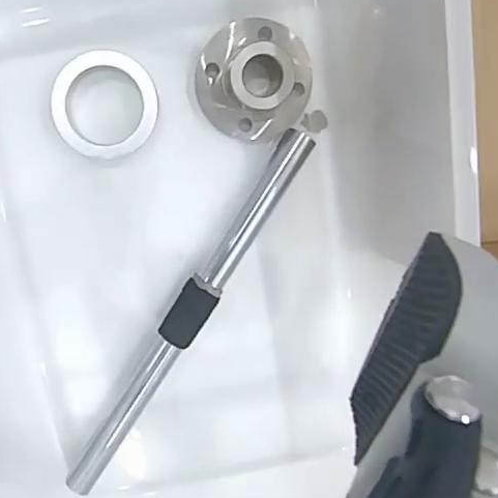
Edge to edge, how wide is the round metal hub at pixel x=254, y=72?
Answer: Roughly 59 mm
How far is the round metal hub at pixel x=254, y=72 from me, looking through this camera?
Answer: Roughly 236 mm
